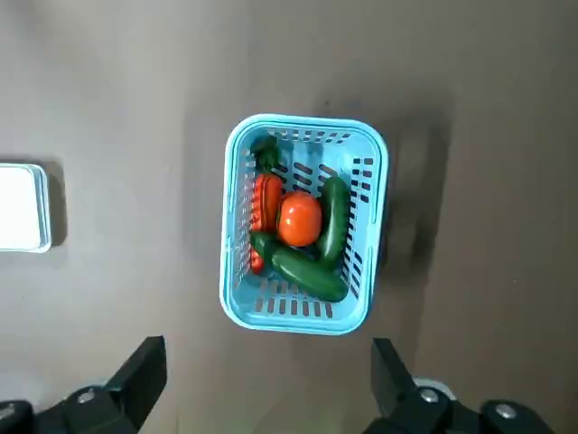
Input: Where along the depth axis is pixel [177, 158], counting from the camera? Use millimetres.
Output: 577
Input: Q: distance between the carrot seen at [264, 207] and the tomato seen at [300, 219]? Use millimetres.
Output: 68
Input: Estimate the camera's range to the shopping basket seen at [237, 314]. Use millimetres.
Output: 464
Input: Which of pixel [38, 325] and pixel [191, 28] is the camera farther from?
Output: pixel [38, 325]
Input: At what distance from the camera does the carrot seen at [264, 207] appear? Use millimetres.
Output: 548
